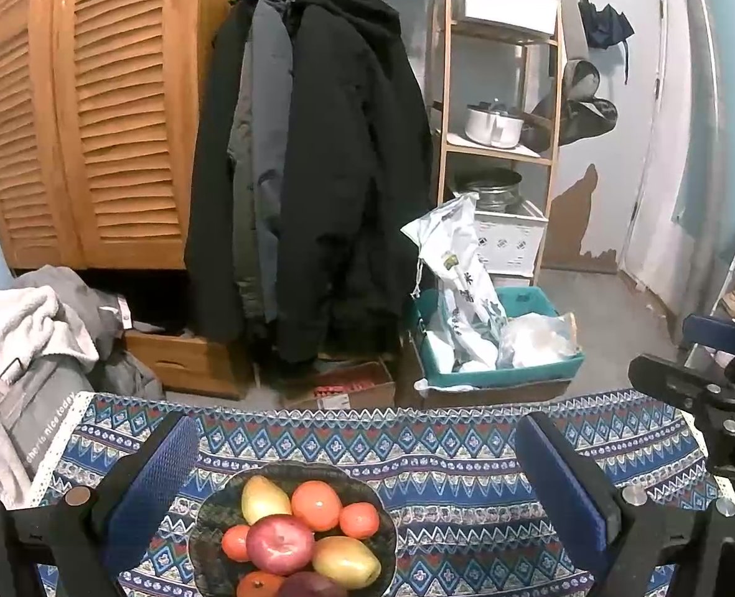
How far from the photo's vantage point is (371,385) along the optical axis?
918mm

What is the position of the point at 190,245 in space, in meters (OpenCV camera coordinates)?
(-0.350, -0.106, 0.693)

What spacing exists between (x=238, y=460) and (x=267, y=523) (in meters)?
0.173

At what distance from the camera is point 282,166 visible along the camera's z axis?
0.612 m

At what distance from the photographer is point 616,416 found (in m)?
0.555

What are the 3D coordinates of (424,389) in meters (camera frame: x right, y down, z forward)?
(0.108, 0.173, 0.707)

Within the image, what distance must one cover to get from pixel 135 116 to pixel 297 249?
0.453 meters

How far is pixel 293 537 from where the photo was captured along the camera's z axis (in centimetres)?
33.4

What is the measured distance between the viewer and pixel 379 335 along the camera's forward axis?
3.323ft

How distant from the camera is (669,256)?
1.477 meters

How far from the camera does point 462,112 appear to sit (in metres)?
1.023

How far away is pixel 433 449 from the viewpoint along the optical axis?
1.639 ft

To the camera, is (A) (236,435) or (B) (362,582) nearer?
(B) (362,582)

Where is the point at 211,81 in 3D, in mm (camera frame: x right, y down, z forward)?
(-285, -405, 581)

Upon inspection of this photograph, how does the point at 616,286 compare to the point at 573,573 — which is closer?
the point at 573,573

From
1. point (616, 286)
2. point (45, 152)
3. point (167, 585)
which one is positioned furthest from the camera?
point (616, 286)

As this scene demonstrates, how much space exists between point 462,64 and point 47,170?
115.6cm

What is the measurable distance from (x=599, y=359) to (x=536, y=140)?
0.867 meters

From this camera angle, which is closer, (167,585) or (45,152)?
(167,585)

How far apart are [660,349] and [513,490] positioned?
135.8cm

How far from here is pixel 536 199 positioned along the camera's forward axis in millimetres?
1180

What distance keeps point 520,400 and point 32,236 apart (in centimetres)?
129.3

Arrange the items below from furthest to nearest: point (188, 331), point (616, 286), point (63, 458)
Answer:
point (616, 286), point (188, 331), point (63, 458)
